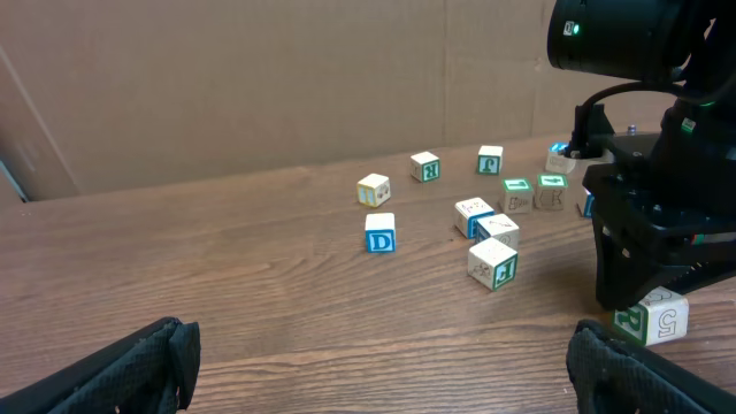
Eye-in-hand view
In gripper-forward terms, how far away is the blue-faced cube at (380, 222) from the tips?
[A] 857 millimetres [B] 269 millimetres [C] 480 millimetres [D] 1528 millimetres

B

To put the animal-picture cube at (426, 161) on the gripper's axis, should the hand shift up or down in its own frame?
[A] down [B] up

A

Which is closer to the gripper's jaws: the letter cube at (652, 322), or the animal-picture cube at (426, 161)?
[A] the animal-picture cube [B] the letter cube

B

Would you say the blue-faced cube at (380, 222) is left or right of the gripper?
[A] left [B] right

B

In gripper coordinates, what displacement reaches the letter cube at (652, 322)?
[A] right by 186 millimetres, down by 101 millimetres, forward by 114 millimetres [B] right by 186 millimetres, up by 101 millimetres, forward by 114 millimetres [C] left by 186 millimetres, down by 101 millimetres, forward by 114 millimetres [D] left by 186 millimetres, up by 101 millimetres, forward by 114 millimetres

A

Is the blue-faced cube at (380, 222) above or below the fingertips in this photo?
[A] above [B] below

A

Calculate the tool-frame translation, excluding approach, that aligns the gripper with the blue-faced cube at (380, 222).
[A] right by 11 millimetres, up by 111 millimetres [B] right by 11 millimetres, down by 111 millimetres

B

